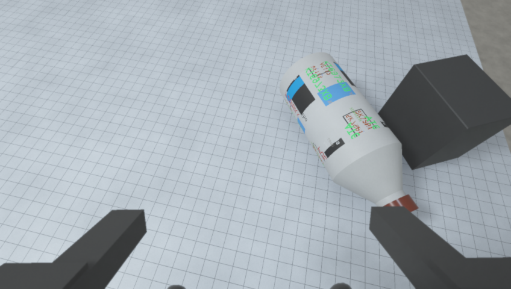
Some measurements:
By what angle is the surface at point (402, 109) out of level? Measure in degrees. About 90 degrees.
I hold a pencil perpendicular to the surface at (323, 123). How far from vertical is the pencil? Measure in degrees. About 52 degrees.
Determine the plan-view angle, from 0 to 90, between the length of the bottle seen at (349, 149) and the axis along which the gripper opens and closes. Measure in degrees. About 68 degrees.
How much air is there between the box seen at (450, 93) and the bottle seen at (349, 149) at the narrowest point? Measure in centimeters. About 3.3 cm.
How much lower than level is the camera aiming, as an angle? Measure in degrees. About 60 degrees.
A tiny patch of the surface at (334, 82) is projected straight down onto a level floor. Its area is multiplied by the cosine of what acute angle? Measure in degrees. About 2 degrees.
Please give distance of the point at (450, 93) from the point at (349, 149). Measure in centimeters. About 10.6 cm.
